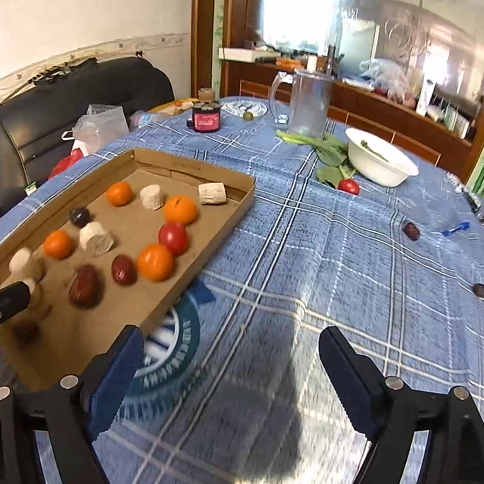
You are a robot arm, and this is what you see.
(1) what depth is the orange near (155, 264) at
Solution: 8.7 inches
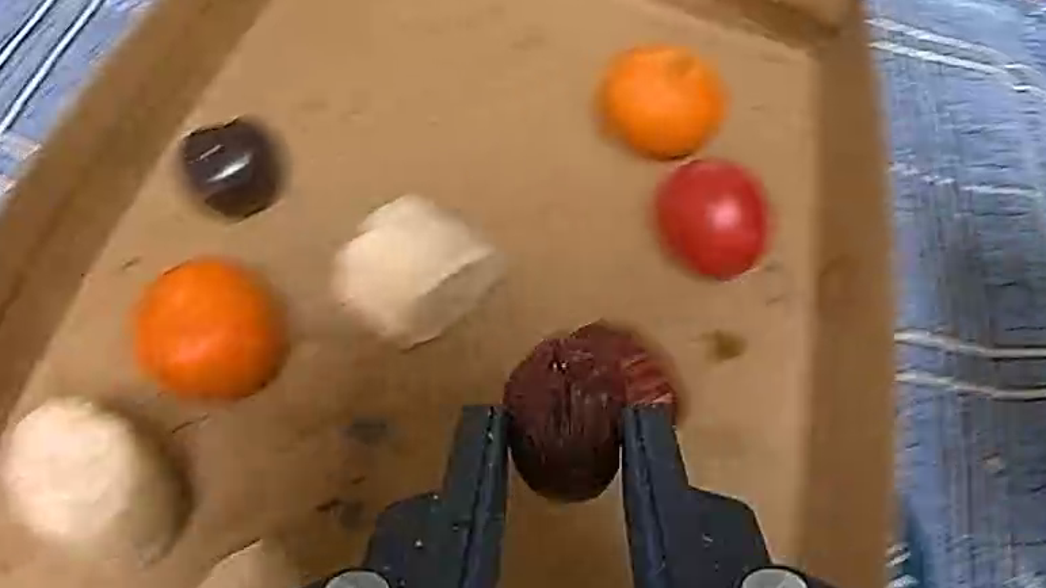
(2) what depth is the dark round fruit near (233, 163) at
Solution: 7.9 inches
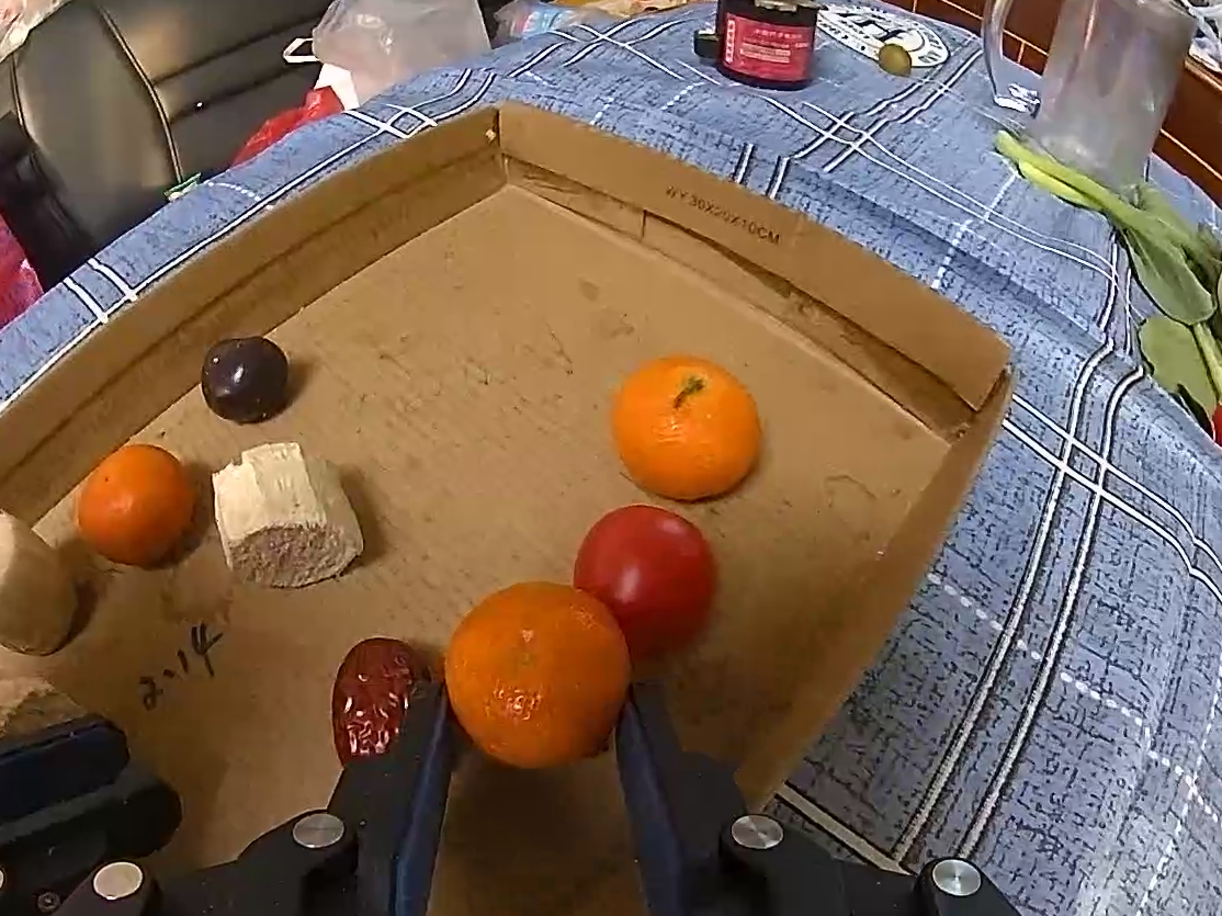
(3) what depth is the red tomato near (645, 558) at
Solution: 5.2 inches
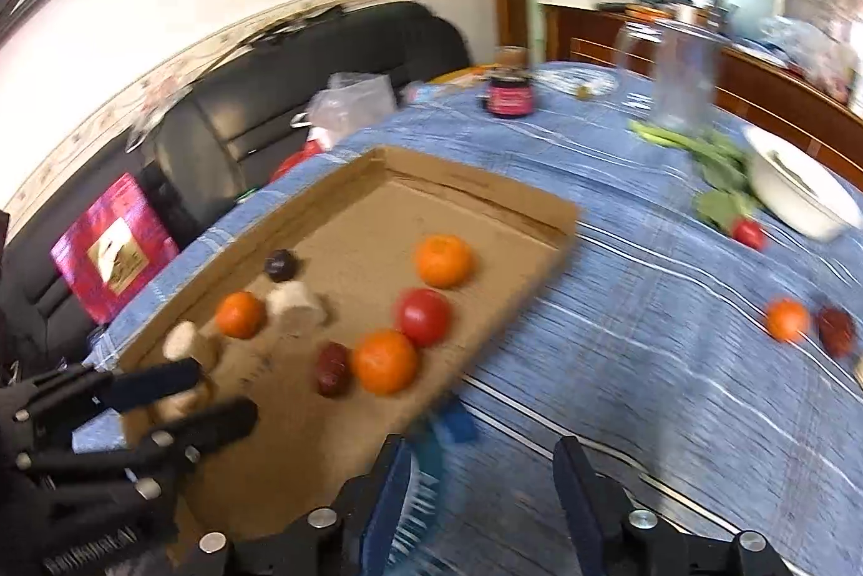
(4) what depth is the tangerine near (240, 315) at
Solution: 8.6 inches
